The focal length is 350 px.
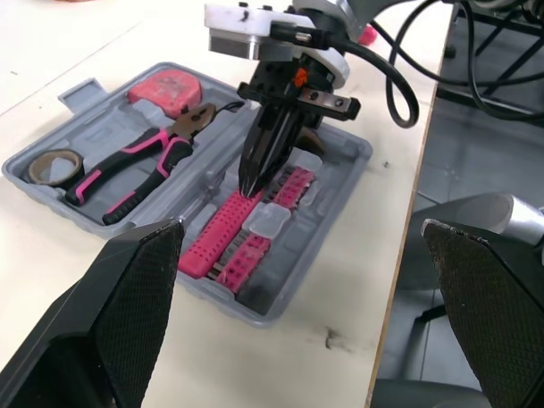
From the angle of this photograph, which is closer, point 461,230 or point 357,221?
point 461,230

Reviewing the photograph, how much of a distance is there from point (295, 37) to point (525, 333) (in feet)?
0.59

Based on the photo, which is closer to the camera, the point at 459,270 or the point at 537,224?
the point at 459,270

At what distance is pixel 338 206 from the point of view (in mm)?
282

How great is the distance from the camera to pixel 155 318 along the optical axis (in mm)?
79

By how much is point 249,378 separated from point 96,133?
243 millimetres

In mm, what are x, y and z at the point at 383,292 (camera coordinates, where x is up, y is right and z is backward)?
(-64, 81, -253)

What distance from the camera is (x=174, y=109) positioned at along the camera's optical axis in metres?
0.33

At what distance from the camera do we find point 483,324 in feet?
0.24

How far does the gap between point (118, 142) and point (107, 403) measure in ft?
0.92

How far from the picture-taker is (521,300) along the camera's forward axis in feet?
0.21

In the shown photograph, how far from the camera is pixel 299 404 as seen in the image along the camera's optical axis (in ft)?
0.67

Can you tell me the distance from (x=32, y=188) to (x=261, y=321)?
0.20m

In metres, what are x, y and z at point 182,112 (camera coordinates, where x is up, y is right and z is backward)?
(0.089, -0.087, -0.340)

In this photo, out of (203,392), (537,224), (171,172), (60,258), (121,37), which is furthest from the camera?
(121,37)

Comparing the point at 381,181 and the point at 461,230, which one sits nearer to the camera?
the point at 461,230

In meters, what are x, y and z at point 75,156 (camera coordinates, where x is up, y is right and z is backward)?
(0.040, -0.165, -0.292)

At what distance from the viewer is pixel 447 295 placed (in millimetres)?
90

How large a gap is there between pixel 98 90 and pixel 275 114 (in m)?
0.18

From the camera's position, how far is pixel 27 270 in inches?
9.31

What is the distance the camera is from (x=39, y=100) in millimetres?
348

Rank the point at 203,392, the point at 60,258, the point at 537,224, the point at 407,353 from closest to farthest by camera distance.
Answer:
the point at 203,392
the point at 60,258
the point at 537,224
the point at 407,353

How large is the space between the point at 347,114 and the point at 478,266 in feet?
0.56
